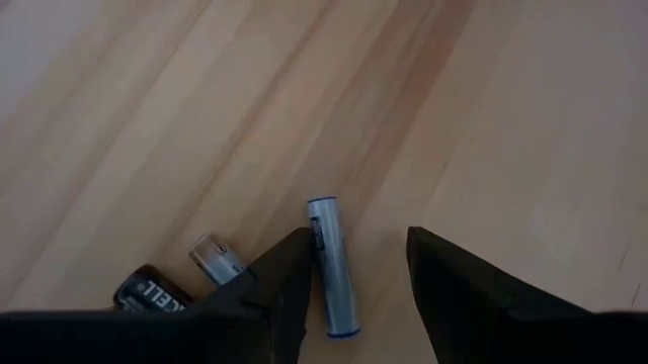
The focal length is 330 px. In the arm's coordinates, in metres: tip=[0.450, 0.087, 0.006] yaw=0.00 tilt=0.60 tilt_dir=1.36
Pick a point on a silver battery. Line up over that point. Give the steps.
Silver battery: pixel (333, 265)
Spot straight below the gripper: (356, 242)
Gap right in the image ≈ -0.008 m
Gap up in the image ≈ -0.008 m
Image right, in the arm's axes = (cos(yaw), sin(yaw)) = (cos(0.00), sin(0.00)) = (1.000, 0.000)
Image up, in the arm's axes = (-sin(yaw), cos(yaw)) = (0.000, 1.000)
Move = gap right × image right + gap up × image up = -0.008 × (1.000, 0.000) + (-0.008) × (0.000, 1.000) = (-0.008, -0.008) m
New position = tip + move = (0.450, 0.087) + (-0.008, -0.008) = (0.442, 0.079) m
Distance to move = √((-0.008)² + (-0.008)²) = 0.011 m
Lined up before moving (within 0.02 m)? 0.011 < 0.02, so yes
